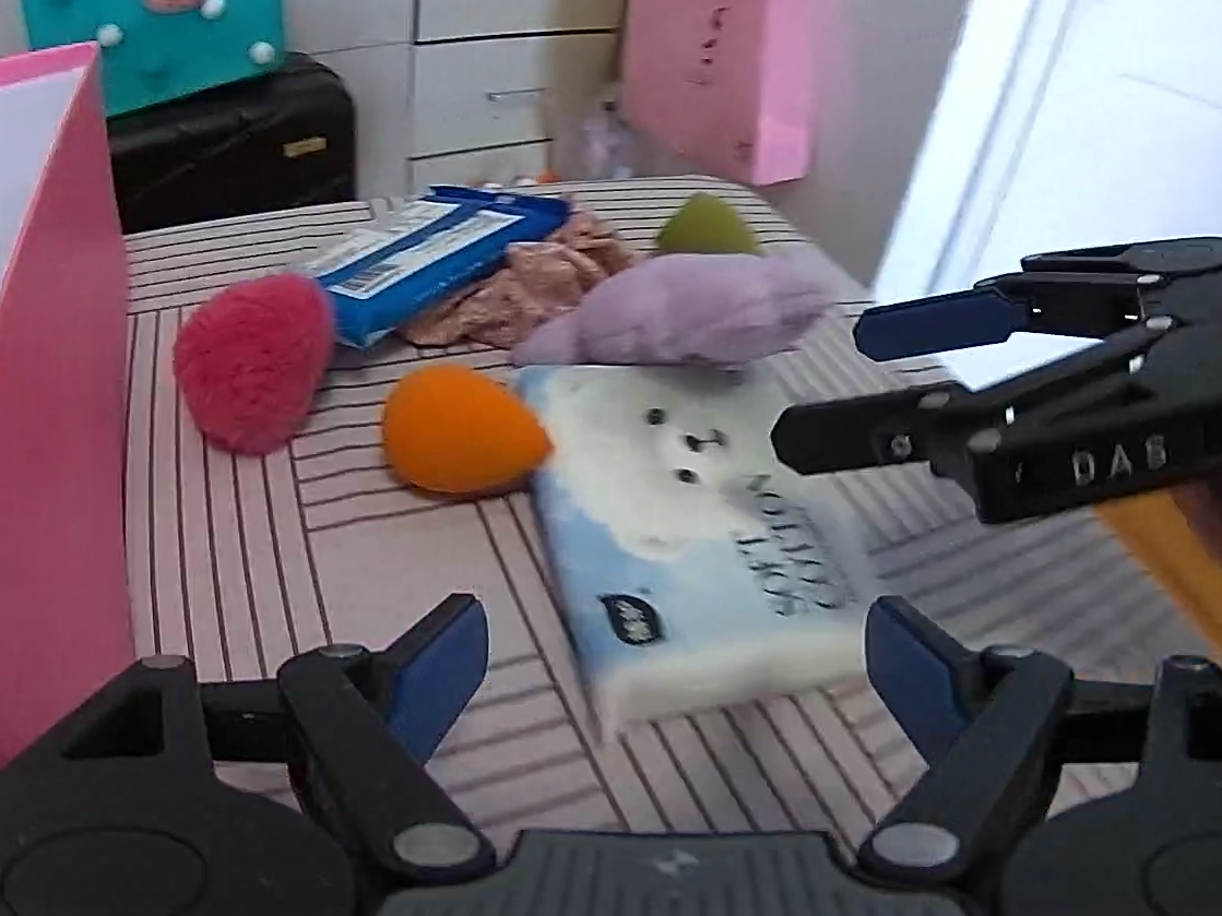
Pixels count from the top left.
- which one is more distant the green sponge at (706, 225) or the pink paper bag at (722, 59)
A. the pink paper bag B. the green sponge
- A
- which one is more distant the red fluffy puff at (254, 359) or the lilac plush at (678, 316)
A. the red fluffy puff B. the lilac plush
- B
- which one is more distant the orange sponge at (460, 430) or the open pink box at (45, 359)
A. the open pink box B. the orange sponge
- B
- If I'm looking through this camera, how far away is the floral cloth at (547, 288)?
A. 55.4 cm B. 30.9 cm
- B
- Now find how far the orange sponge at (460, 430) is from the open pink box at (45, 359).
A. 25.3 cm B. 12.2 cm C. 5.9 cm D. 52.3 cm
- B
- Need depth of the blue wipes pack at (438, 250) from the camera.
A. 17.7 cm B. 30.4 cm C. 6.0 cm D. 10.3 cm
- B
